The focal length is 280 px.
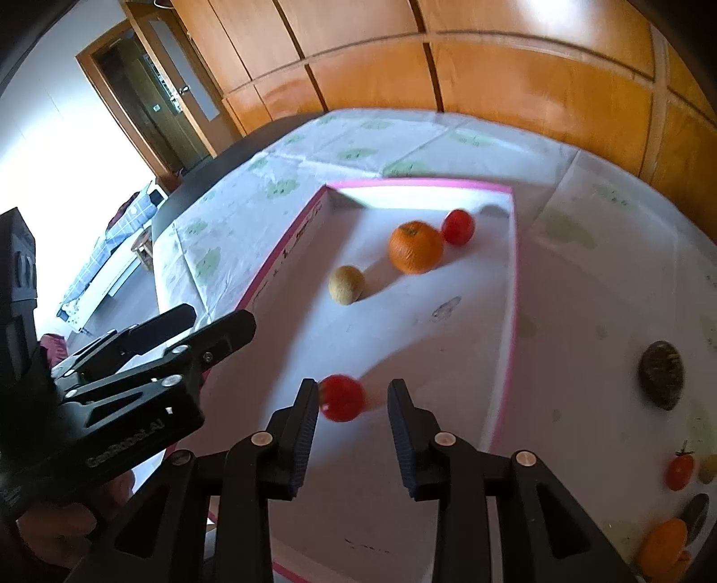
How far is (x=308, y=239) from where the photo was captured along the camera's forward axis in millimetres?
257

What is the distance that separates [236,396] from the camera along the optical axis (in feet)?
0.622

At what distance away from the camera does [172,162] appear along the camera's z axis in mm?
2734

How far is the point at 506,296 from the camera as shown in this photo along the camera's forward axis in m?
0.168

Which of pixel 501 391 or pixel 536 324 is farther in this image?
pixel 536 324

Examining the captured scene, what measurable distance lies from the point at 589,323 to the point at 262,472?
0.207 metres

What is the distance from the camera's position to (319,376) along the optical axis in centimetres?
17.9

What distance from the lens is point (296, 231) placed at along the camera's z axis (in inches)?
9.55

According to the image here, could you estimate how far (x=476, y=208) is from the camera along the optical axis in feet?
0.699

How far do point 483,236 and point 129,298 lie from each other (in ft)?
7.198

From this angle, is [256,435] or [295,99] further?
[295,99]

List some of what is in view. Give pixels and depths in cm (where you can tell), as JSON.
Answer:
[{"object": "small tomato", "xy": [679, 470]}, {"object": "table cloth", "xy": [582, 287], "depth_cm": 15.3}, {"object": "red tomato", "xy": [341, 397], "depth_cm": 14.1}, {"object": "dark brown fruit", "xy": [661, 375]}, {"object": "orange fruit", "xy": [663, 543]}, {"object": "pink-rimmed tray", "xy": [512, 287], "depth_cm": 14.4}]

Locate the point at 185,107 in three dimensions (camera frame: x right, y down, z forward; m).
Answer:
(-1.111, -1.370, 1.193)

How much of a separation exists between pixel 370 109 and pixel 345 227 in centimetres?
41.6

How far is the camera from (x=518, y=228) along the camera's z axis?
19.7 cm

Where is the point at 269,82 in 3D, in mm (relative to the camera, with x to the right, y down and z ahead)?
(-272, -760, 642)

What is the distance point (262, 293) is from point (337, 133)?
38.0cm
